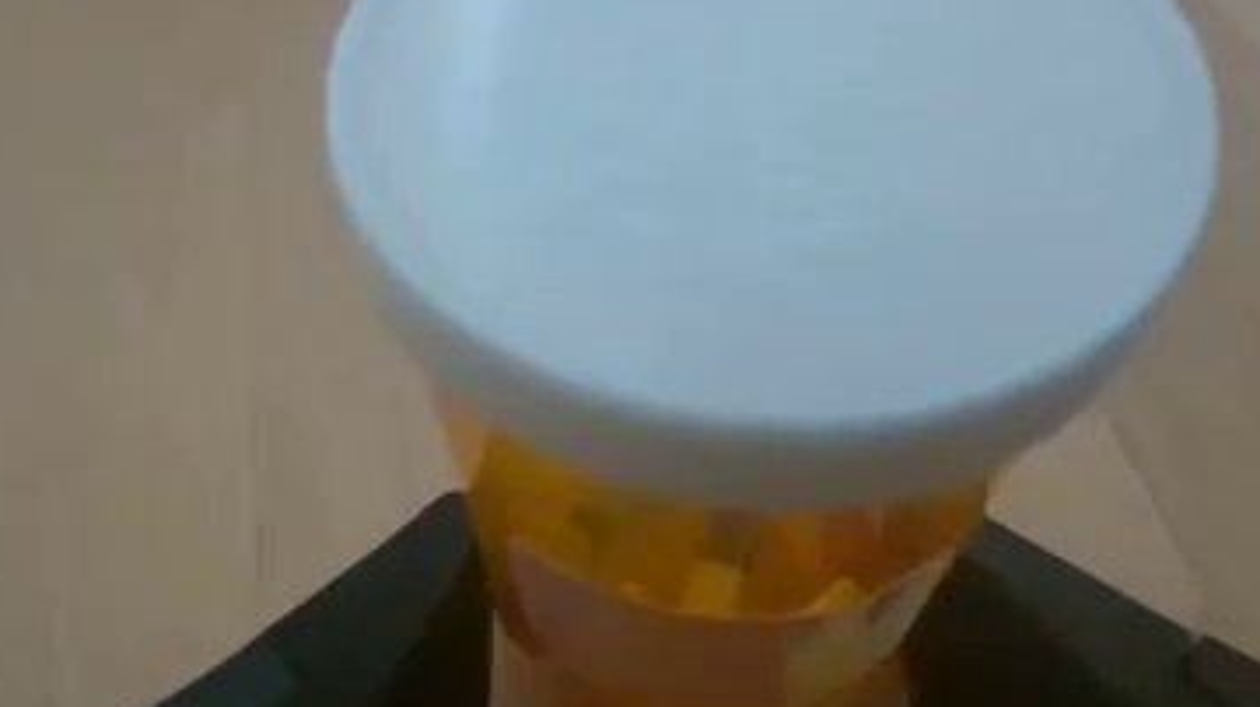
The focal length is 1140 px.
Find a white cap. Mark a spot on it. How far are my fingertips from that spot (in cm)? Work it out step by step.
Where the fingertips would meet: pixel (698, 563), depth ≈ 10.9 cm
White cap: pixel (775, 89), depth ≈ 5.8 cm
Forward = object depth − fingertip depth = 5.8 − 10.9 = -5.1 cm
Right of the fingertips ≈ -0.1 cm
Down from the fingertips ≈ -3.3 cm
Straight-line distance = √(forward² + right² + down²) = √((-5.1)² + (-0.1)² + (-3.3)²) = 6.1 cm
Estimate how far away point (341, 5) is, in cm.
17.6
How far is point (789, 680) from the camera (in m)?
0.080
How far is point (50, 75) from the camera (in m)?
0.168
